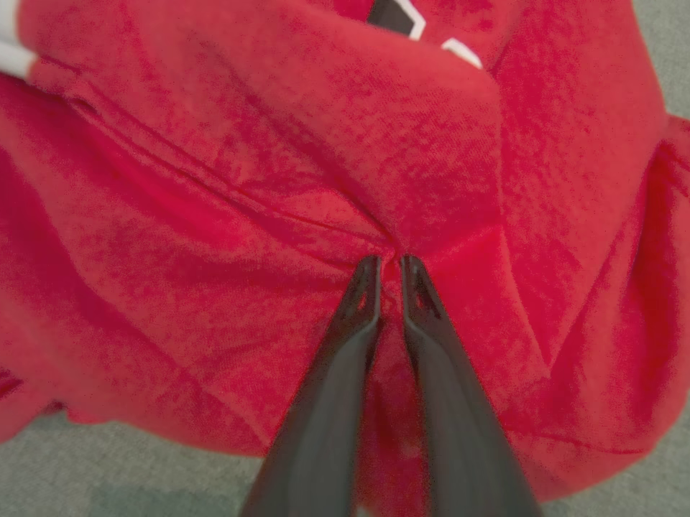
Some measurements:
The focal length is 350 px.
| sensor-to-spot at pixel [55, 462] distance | 4.5 inches |
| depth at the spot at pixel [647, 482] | 3.7 inches |
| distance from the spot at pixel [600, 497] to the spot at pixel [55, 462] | 6.4 inches |
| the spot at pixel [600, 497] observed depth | 3.7 inches |
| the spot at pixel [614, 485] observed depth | 3.7 inches |
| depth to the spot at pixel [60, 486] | 4.4 inches |
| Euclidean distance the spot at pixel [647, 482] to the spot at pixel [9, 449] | 7.7 inches |
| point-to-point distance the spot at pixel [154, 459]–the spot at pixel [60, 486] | 1.2 inches |
